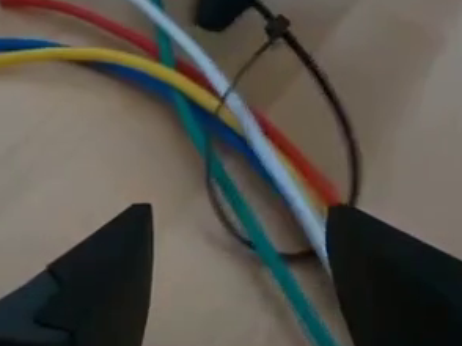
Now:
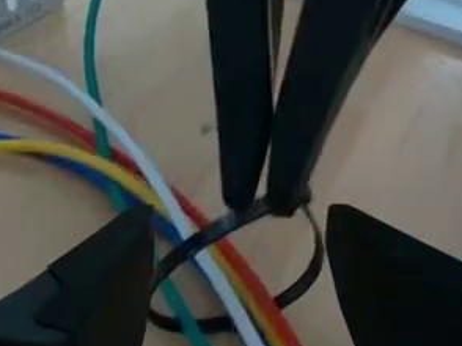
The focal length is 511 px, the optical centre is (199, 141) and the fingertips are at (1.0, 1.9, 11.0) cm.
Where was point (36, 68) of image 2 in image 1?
out of view
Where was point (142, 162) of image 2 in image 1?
[212, 71]
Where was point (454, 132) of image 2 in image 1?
out of view
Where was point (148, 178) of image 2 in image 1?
[214, 87]
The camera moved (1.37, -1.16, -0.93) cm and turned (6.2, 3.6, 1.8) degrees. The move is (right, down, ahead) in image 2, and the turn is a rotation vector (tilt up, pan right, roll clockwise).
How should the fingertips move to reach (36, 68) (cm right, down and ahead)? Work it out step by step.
Same point in image 1: out of view, so can't triangulate
Depth ≈ 23.0 cm
Right of the camera = (x - centre x) × depth / focal length = (36 - 199) × 23.0 / 511 = -7.3 cm
Down from the camera = (y - centre y) × depth / focal length = (68 - 141) × 23.0 / 511 = -3.3 cm
Offset = (right, down, depth) - fingertips = (-7.3, -3.3, 23.0) - (1.0, 1.9, 11.0) = (-8.3, -5.2, 12.0) cm
Between the fingers? no
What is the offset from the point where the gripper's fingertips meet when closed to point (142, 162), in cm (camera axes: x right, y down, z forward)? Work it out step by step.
Same point in image 1: (212, 71)
Lens distortion: small
With the camera's turn undone = (212, 71) rotated by (-6.2, -3.6, -1.8) degrees = (179, 127)
Shift in x = 179 - 142 = 37 px
Pixels from centre = 179 - 199 = -20 px
Depth = (focal length × move right - pixels from centre × move ahead) / shift = (511 × 1.37 - (-20) × (-0.93)) / 37 = (700.07 - 18.6) / 37 = 681.47 / 37 = 18.4 cm
Right of the camera = (x - centre x) × depth / focal length = (142 - 199) × 18.4 / 511 = -2.1 cm
Down from the camera = (y - centre y) × depth / focal length = (162 - 141) × 18.4 / 511 = 0.8 cm
Offset = (right, down, depth) - fingertips = (-2.1, 0.8, 18.4) - (1.0, 1.9, 11.0) = (-3.1, -1.1, 7.4) cm
Between the fingers? no
